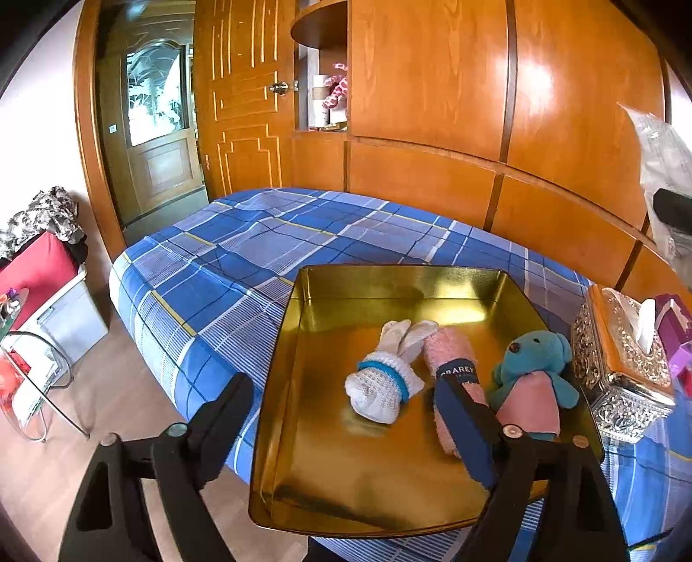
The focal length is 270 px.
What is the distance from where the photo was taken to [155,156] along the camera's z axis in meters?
2.237

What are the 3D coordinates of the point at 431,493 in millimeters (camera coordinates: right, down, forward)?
(71, 153, 164)

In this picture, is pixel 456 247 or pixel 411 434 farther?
pixel 456 247

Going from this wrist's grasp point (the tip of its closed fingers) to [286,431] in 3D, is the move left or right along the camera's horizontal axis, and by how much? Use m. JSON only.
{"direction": "left", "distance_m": 0.050}

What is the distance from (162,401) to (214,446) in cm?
96.2

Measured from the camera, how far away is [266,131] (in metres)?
1.141

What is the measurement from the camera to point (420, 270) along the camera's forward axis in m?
0.323

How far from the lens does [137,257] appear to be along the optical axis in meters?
0.457

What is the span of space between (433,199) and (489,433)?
1.985 feet

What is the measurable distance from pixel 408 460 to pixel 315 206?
0.562 m

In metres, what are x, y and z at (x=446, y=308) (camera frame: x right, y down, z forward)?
(0.136, 0.009, 0.332)

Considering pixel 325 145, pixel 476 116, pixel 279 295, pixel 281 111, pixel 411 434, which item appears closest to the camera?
pixel 411 434

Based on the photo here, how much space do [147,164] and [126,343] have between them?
2.577 meters

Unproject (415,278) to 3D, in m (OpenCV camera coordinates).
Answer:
(0.091, -0.030, 0.328)

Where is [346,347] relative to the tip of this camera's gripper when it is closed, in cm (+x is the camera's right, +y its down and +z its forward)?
(0.4, 1.5, 15.7)

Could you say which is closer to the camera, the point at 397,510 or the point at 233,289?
the point at 397,510

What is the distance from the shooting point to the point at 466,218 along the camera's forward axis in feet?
1.814

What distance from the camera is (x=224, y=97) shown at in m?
1.109

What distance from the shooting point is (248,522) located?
510 millimetres

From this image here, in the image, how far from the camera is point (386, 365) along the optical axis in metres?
0.203

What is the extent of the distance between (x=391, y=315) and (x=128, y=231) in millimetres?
3174

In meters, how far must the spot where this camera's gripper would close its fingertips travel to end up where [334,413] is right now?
0.117

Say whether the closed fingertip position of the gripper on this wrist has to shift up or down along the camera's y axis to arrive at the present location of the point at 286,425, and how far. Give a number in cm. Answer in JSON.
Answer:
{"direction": "down", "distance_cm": 7.4}

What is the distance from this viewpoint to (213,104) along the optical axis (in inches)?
46.25

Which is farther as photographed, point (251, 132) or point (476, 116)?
point (251, 132)

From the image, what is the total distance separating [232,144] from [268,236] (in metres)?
1.268

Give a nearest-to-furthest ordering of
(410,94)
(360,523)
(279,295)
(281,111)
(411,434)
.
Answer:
(360,523) < (411,434) < (279,295) < (410,94) < (281,111)
